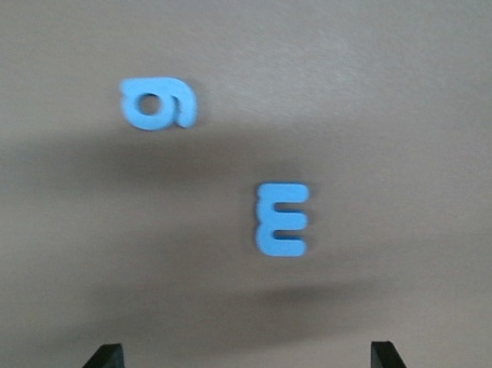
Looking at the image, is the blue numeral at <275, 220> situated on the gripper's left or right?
right
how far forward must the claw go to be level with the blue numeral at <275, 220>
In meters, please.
0.053
